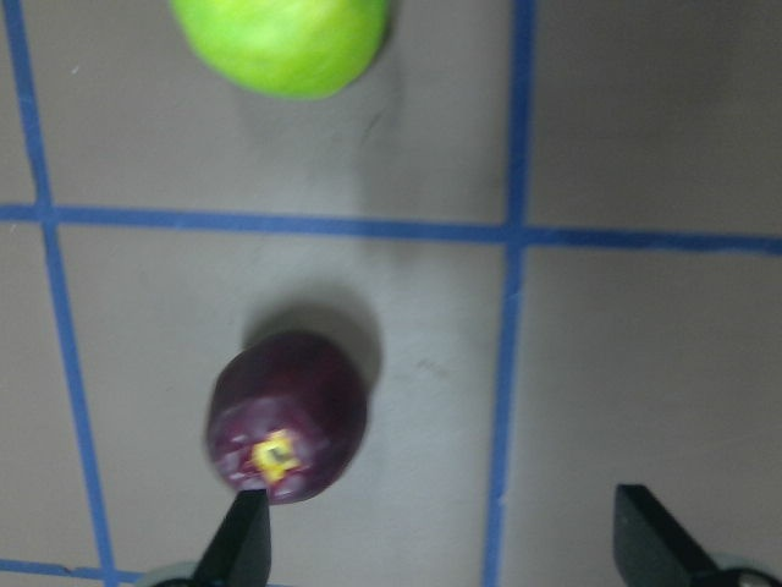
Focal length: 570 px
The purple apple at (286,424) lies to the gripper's left.
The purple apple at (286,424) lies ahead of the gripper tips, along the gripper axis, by 0.088 meters.
